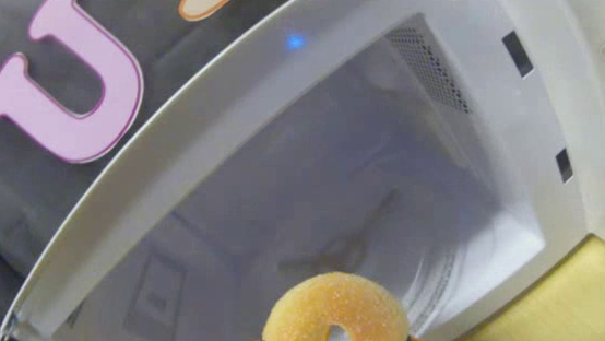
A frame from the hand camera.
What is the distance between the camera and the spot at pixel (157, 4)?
443 millimetres

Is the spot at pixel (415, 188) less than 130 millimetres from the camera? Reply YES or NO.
NO

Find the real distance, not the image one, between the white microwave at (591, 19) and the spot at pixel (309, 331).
188 millimetres

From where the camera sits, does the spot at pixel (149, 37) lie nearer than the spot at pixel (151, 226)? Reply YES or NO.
NO

